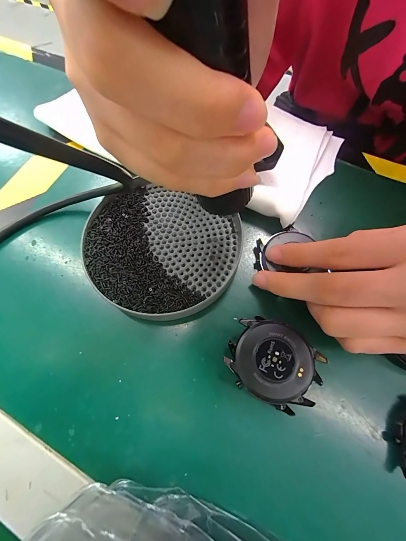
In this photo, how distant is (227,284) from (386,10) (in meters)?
0.223

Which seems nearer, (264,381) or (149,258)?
(264,381)

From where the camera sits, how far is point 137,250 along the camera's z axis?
0.599 feet

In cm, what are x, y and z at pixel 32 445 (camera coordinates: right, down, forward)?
(-10.2, 10.4, 15.0)

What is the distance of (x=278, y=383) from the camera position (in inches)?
5.43

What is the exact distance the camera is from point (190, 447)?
0.545ft

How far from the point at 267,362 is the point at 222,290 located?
54 mm

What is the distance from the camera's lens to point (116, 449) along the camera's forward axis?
14.8cm

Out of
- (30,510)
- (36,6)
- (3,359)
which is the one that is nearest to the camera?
(30,510)

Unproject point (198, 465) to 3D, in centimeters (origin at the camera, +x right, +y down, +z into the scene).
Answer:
(-0.3, 12.2, 15.7)

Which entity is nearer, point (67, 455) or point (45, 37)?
point (67, 455)

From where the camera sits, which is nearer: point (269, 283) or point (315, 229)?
point (269, 283)

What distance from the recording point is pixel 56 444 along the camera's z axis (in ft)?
0.490

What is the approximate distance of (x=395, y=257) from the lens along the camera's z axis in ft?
0.402

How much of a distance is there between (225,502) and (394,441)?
0.101 meters

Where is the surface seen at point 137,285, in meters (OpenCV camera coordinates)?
(-0.043, 0.010, 0.167)

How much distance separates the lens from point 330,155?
0.711 ft

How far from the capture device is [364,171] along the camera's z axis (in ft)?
0.694

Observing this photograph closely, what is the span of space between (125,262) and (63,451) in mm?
119

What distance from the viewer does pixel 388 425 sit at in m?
0.147

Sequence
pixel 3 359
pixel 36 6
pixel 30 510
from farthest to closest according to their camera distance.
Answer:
pixel 36 6 > pixel 3 359 > pixel 30 510

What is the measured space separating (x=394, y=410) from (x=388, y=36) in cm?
26.1
